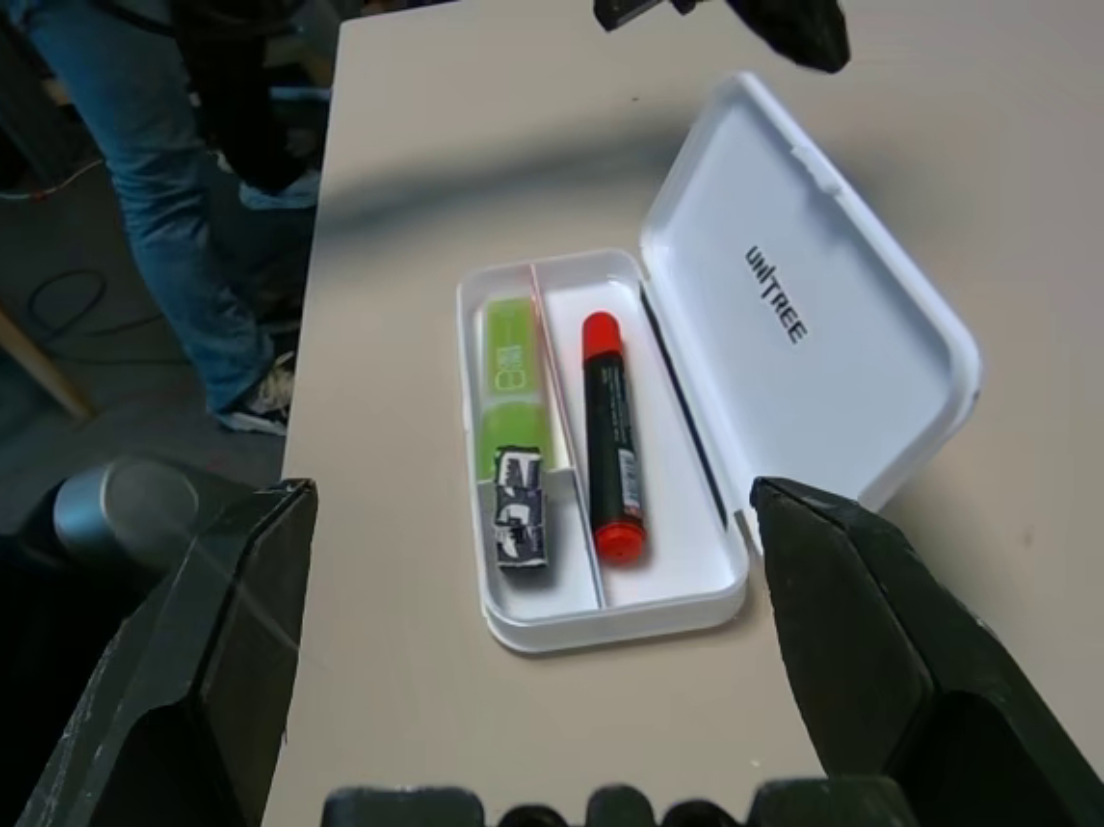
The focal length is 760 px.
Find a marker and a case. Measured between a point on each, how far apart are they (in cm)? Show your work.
Marker: at (617, 521), depth ≈ 24.3 cm
Case: at (792, 351), depth ≈ 24.1 cm
Gap across the image ≈ 7.8 cm
Depth gap = 24.3 - 24.1 = 0.2 cm
Straight-line distance = √(gap across the image² + depth gap²) = √(7.8² + 0.2²) = 7.8 cm
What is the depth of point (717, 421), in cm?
27.1
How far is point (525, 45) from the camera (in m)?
0.589
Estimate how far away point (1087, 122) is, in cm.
40.0
